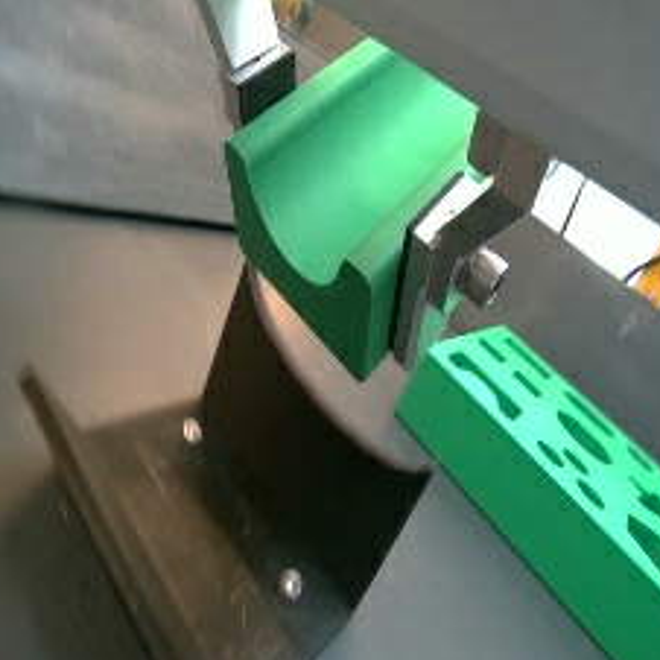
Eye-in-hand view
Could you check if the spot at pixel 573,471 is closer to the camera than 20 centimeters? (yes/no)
No.

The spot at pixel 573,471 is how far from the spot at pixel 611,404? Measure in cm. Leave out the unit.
22.9

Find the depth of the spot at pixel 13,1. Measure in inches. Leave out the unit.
12.3

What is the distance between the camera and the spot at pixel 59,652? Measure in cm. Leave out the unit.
14.3

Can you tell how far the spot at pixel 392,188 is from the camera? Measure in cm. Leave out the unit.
14.9

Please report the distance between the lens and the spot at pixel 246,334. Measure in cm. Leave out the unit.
23.3

